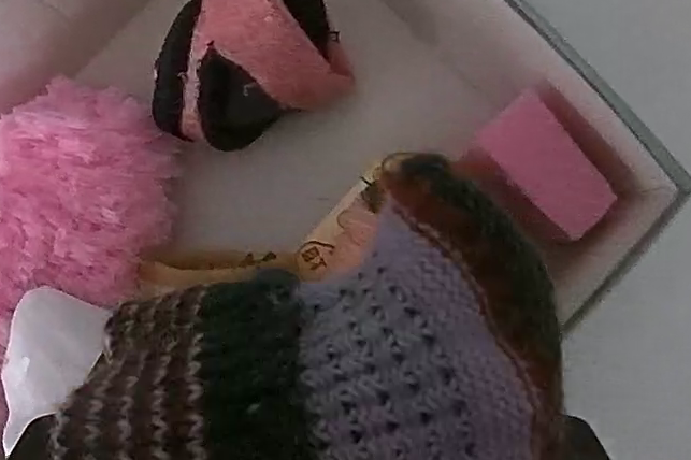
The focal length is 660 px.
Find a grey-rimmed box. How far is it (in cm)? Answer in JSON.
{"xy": [666, 164], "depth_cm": 17.4}
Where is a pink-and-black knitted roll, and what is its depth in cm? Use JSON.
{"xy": [253, 59], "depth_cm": 23.1}
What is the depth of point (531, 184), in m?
0.199
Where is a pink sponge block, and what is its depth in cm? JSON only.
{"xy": [544, 160], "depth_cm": 19.9}
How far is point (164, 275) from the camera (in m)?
0.241
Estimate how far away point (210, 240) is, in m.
0.264
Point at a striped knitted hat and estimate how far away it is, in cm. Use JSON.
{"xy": [324, 382], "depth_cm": 8.1}
